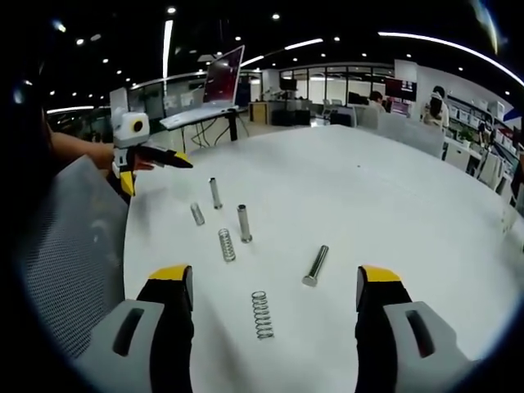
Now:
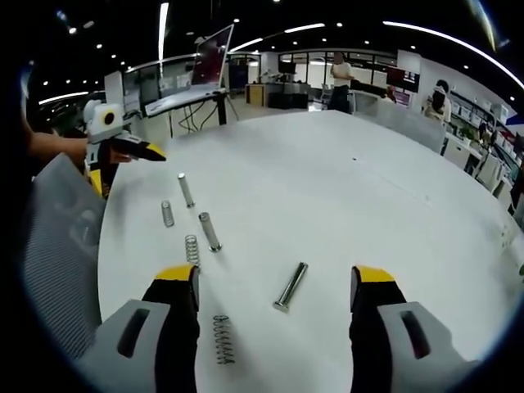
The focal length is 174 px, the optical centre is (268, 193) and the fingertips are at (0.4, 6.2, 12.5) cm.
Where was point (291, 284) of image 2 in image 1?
[316, 262]
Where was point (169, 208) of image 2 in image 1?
[198, 209]
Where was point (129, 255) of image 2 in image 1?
[159, 251]
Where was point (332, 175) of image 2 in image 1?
[342, 180]
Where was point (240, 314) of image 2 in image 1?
[272, 292]
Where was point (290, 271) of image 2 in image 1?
[313, 252]
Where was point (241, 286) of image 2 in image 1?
[272, 267]
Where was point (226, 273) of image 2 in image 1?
[258, 259]
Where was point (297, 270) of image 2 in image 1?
[320, 252]
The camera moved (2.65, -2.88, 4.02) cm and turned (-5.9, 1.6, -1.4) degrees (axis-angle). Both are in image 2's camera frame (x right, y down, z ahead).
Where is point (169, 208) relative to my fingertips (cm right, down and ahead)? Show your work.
In image 1: (198, 209)
Lens distortion: too large to triangulate
Depth by eye ≈ 25.0 cm
Right of the camera ≈ -16.0 cm
Down from the camera ≈ 2.5 cm
Offset = (right, down, depth) − fingertips = (-16.0, 2.5, 25.0) − (0.4, 6.2, 12.5) = (-16.4, -3.7, 12.5) cm
Between the fingers? no
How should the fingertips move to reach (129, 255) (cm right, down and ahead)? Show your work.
In image 1: (159, 251)
Lens distortion: too large to triangulate
Depth by eye ≈ 17.7 cm
Right of the camera ≈ -19.8 cm
Down from the camera ≈ 8.9 cm
Offset = (right, down, depth) − fingertips = (-19.8, 8.9, 17.7) − (0.4, 6.2, 12.5) = (-20.2, 2.7, 5.2) cm
Between the fingers? no
